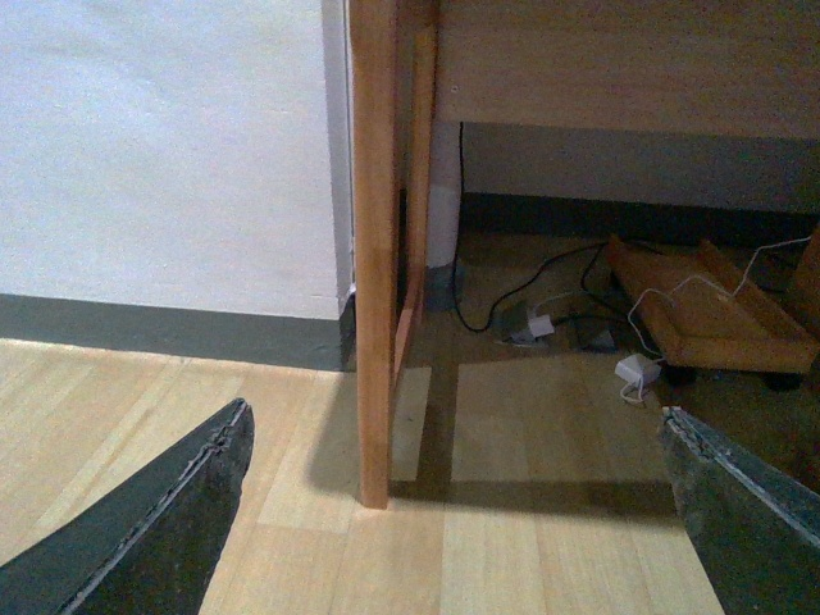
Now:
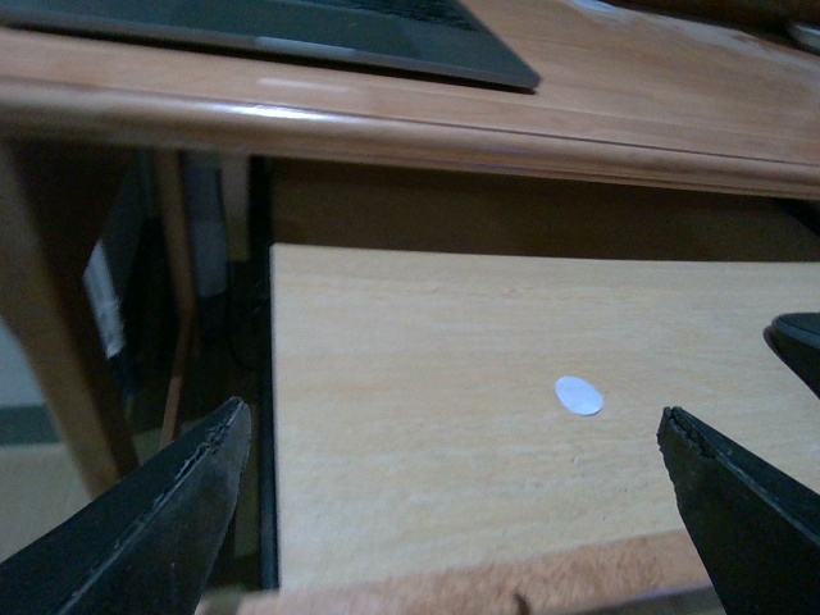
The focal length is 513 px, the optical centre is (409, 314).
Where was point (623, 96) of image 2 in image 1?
out of view
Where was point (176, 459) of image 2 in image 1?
on the gripper
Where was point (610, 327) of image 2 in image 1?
out of view
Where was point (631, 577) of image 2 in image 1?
out of view
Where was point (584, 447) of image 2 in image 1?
out of view
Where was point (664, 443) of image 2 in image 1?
on the gripper
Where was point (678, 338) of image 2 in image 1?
out of view
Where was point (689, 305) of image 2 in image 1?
out of view
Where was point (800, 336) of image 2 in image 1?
out of view
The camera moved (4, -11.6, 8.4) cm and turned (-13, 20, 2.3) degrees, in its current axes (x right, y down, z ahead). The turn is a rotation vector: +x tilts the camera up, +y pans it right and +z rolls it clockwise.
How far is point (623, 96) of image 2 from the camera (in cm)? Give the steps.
Same point in image 1: out of view, so can't triangulate
Depth by eye: about 36.6 cm
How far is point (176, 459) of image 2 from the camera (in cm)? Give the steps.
Same point in image 1: it moves with the camera, so can't triangulate
Depth by eye: about 7.9 cm
